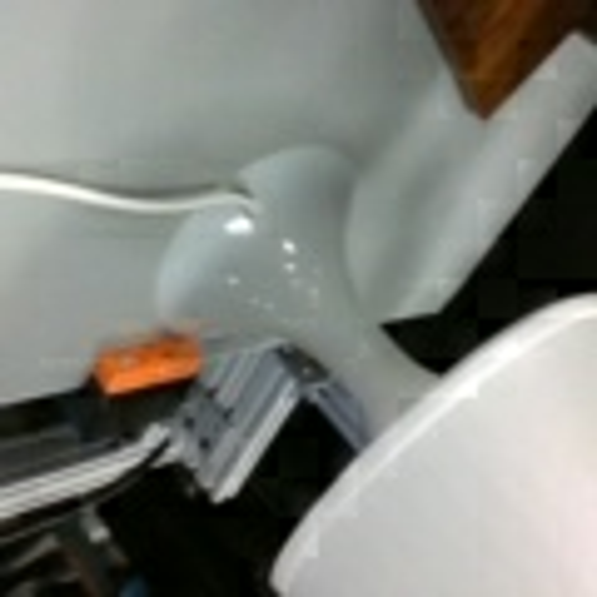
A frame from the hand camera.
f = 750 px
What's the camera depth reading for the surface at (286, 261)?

~0.370 m

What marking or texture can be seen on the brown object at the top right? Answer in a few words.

Wood-like grain streaks

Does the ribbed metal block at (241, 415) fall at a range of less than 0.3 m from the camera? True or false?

false

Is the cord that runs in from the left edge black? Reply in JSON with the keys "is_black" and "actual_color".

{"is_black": false, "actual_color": "white"}

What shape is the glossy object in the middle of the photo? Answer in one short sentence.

It is rounded and bulbous, narrowing toward the lower right.

